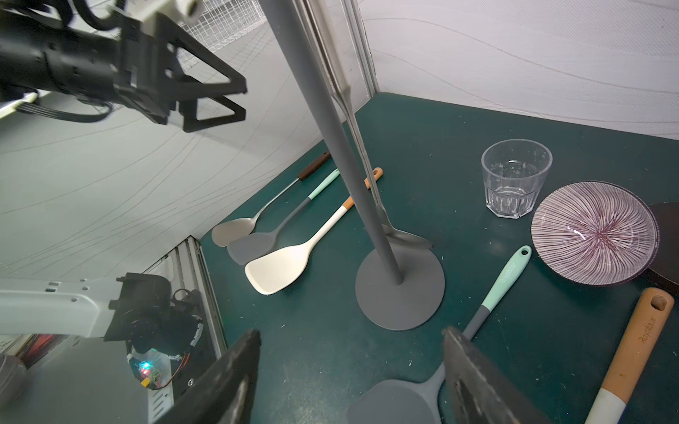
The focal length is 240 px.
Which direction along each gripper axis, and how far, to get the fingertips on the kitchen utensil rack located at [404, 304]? You'd move 3.2 inches right, 7.6 inches down and 7.7 inches forward.
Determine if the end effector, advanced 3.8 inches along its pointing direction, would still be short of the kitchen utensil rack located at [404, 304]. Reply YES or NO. YES
